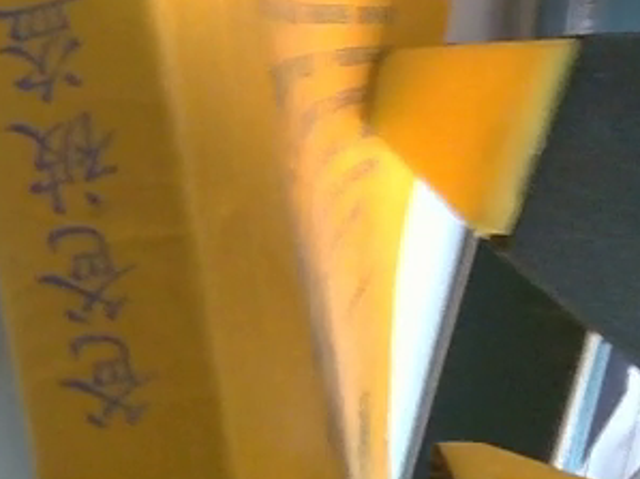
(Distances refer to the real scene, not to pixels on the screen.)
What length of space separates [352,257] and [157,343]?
0.096 metres

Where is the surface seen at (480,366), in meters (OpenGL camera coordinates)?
(0.045, -0.036, -0.244)

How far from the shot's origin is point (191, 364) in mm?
48

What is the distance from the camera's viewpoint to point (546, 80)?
13.0 centimetres

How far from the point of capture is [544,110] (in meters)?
0.131

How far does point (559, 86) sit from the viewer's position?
13.0cm

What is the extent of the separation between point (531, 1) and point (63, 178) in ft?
0.665

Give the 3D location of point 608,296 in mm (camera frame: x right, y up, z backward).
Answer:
(45, -9, -134)

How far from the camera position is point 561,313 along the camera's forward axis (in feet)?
0.768

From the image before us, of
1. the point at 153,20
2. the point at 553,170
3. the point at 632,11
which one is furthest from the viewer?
the point at 632,11

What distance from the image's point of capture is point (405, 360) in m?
0.232

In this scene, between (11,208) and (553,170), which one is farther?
(553,170)

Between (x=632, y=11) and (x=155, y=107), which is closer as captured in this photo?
(x=155, y=107)

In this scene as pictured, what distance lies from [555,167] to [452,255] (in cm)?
10.9

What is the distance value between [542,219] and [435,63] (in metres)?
0.033

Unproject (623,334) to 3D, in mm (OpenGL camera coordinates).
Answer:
(48, -15, -135)

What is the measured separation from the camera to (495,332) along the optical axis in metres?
0.243

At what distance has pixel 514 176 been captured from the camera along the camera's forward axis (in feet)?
0.437

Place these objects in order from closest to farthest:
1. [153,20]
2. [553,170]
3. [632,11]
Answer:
1. [153,20]
2. [553,170]
3. [632,11]

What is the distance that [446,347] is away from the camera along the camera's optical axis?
0.249 m

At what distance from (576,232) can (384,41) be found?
0.158 feet
